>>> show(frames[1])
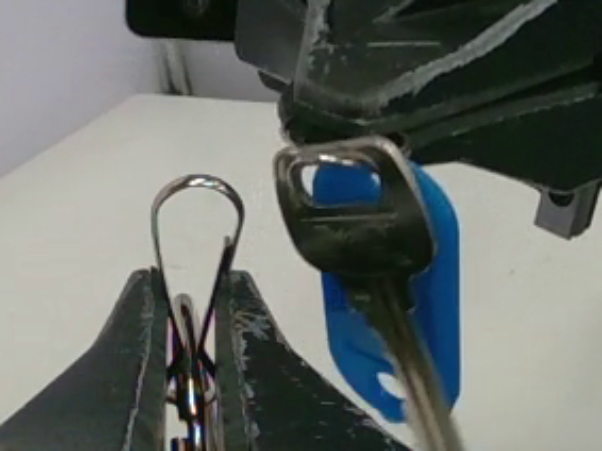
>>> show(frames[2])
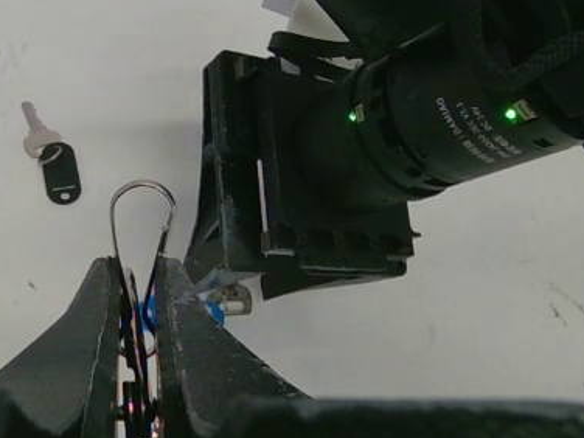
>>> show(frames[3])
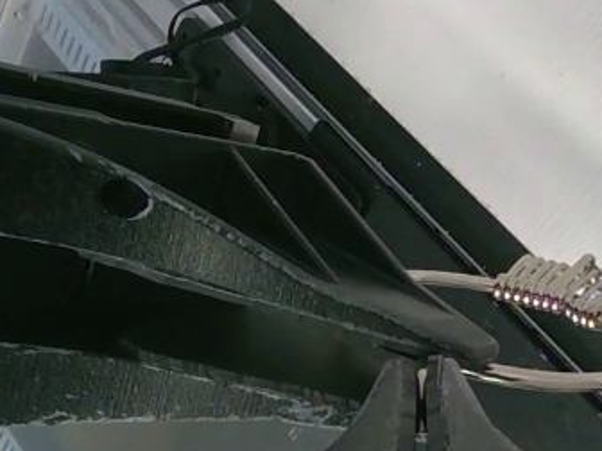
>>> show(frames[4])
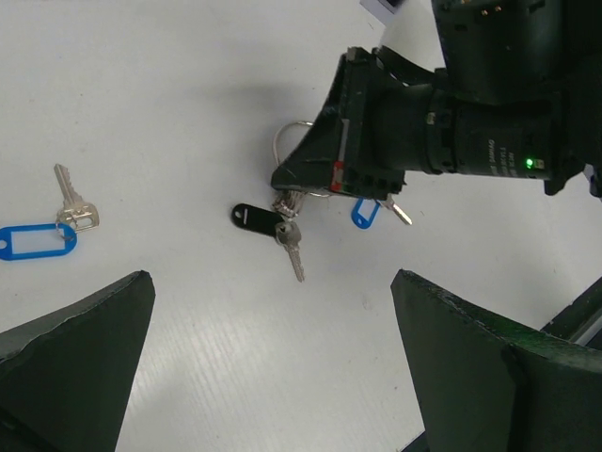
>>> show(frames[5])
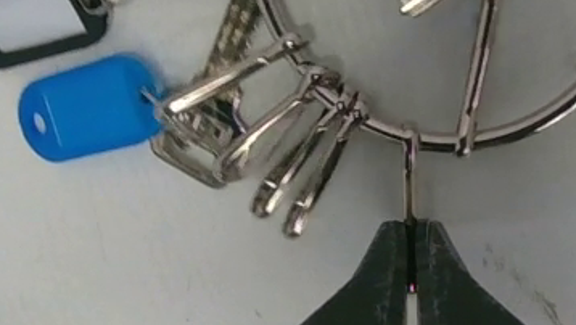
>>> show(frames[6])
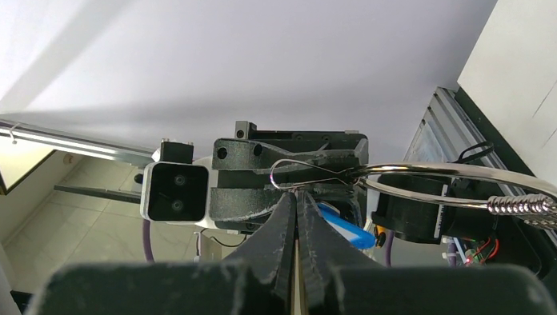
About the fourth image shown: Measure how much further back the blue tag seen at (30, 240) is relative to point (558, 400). About 7.4 in further away.
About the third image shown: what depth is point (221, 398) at Looks like 6.6 in.
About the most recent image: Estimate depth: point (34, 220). Its depth is about 117.8 in.
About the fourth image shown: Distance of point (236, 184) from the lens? It's roughly 13.5 in from the lens.
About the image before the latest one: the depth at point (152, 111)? I'd estimate 7.0 in.
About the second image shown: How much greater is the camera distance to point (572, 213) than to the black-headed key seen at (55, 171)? Point (572, 213) sits 2.5 in further back.
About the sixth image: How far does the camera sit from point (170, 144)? Its depth is about 10.2 in.
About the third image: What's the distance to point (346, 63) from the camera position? Depth: 18.9 in.
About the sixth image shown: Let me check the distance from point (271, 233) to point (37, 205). I get 140.6 in.
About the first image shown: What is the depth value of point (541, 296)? It's roughly 23.0 in from the lens.
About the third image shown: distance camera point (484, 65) Somewhere near 16.5 in.
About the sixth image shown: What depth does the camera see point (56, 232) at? Roughly 115.7 in.
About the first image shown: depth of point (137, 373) 3.8 in from the camera.
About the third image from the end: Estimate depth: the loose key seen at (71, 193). Depth: 10.9 in.
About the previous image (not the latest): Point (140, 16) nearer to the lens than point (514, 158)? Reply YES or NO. NO
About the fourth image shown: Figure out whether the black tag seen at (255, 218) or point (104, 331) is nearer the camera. The nearer one is point (104, 331).
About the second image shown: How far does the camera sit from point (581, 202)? Approximately 19.1 in.
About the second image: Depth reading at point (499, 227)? I'd say 18.1 in.
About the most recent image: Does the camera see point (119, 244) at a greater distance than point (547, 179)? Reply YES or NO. YES
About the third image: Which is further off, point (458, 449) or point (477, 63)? Farther: point (477, 63)
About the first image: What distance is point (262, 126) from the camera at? 34.3 in.
